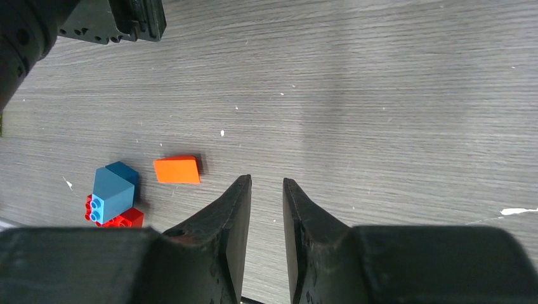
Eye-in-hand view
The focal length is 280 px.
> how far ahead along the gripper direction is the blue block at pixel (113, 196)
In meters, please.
It's 0.060 meters.
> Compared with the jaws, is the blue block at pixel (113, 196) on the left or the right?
Pretty sure it's left.
